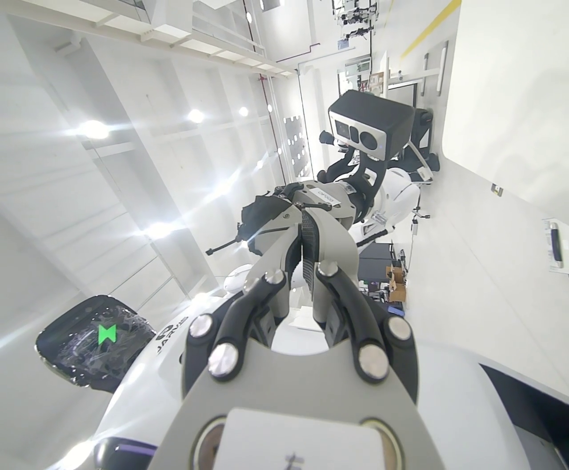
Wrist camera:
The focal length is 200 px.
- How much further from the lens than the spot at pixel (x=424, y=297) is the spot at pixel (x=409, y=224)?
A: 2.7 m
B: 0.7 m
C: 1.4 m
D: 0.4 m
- B
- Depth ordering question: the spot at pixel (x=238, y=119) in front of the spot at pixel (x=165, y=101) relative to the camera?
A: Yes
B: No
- B
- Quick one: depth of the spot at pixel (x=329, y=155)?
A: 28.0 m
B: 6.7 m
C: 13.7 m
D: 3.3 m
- B
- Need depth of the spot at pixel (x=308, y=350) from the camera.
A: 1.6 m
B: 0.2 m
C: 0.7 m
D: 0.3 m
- D
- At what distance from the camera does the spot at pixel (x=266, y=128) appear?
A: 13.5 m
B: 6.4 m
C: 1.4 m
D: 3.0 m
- B
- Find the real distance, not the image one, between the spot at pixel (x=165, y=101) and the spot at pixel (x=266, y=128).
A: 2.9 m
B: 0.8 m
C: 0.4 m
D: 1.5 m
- A
